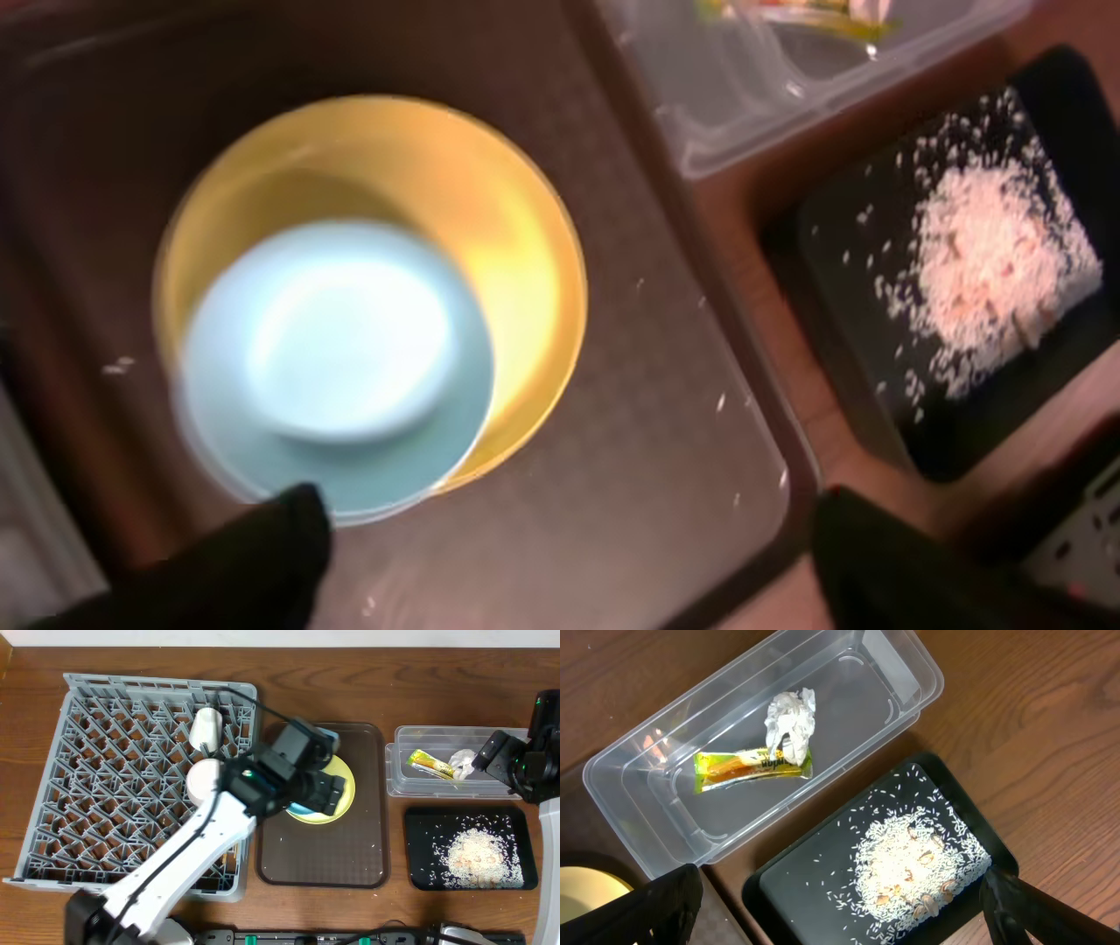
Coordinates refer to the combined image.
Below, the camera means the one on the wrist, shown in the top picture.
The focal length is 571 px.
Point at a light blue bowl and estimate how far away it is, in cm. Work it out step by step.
Position in the image: (334, 352)
Edge pixels: (188, 325), (488, 406)
Span in pixels = √((488 - 188)² + (406 - 325)²) = 311 px
Physical span ≈ 13.2 cm
Distance from the camera = focal length · physical span / span in pixels = 571 · 13.2 / 311 = 24.2 cm
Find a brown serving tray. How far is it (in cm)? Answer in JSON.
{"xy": [647, 457], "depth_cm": 30.9}
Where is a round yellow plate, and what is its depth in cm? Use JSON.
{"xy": [508, 228], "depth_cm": 28.9}
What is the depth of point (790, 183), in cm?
34.9
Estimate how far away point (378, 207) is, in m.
0.274
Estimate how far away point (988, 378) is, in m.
0.379
